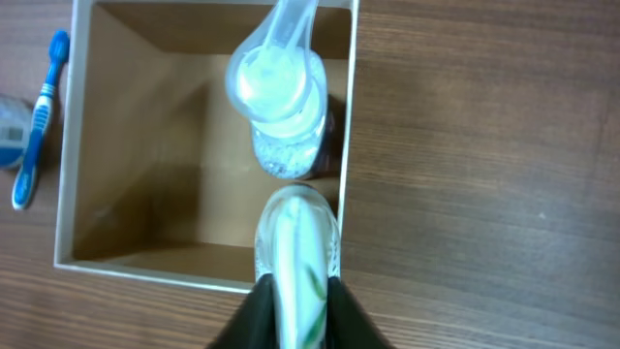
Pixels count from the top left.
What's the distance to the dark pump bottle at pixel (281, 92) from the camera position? ~127 mm
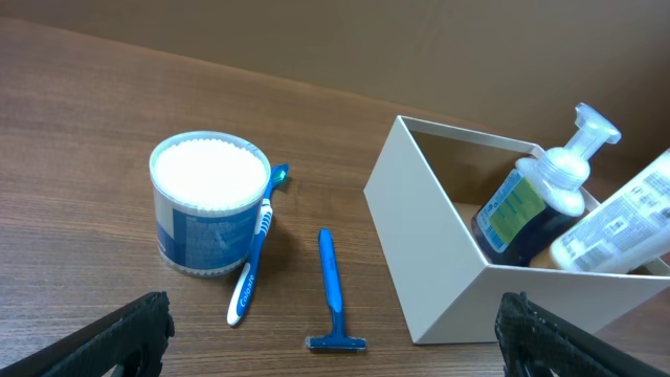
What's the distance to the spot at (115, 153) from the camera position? ~328 mm
